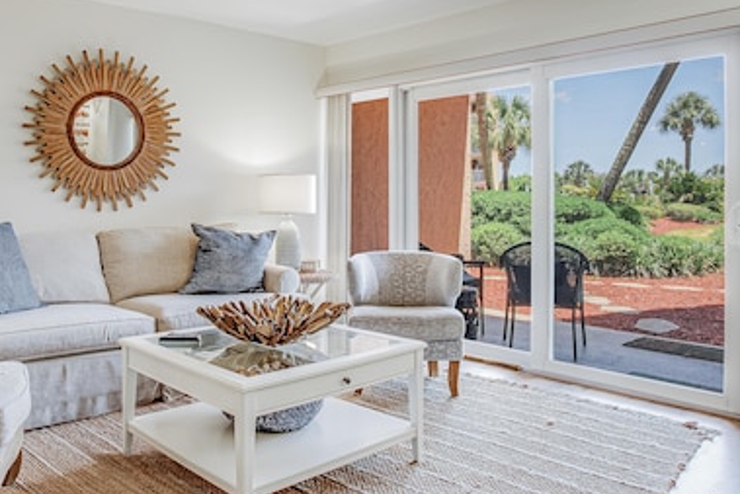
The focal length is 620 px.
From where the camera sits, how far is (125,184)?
4.09 meters

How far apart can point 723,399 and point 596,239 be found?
1.07 meters

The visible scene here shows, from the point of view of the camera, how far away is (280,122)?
4.96 meters

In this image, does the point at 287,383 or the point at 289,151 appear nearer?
the point at 287,383

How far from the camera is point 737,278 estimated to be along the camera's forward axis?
3.33 metres

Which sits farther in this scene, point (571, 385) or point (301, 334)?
point (571, 385)

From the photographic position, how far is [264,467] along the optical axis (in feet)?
7.04

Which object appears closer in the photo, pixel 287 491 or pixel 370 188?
pixel 287 491

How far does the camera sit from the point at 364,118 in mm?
5088

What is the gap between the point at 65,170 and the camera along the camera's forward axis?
3.81 metres

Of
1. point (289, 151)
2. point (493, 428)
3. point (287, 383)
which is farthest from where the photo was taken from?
point (289, 151)

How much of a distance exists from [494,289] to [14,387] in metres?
3.10

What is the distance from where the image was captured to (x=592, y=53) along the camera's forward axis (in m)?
3.72

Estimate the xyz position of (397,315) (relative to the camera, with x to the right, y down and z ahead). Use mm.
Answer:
(140, 370, 3457)

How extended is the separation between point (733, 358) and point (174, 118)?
3693mm

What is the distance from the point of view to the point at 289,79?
16.4 feet

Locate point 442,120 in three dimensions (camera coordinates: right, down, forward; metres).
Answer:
(0.52, -0.94, 4.62)

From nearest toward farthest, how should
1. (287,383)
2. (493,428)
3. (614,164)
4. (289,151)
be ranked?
(287,383), (493,428), (614,164), (289,151)

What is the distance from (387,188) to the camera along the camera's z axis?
4920 mm

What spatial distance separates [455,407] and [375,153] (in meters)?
2.35

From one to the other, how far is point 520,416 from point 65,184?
3.02 meters

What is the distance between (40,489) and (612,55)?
361 centimetres

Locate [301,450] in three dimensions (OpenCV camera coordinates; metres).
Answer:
(-0.26, 0.74, 2.31)
